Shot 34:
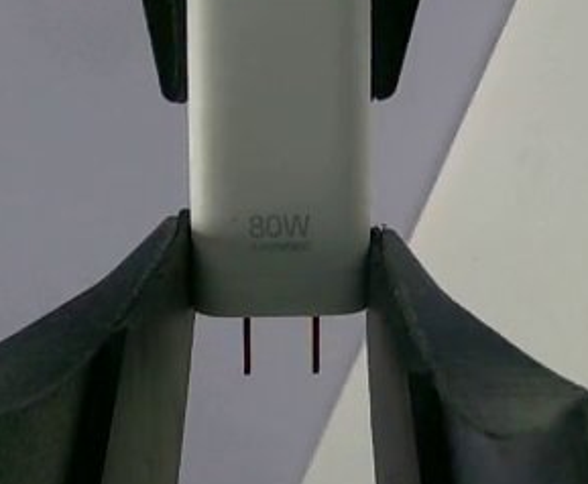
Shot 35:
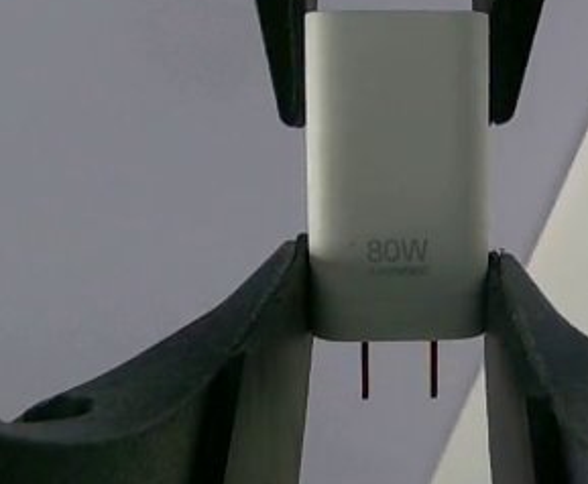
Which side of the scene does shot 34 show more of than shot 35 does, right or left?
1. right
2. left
1
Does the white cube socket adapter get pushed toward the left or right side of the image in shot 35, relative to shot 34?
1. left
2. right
2
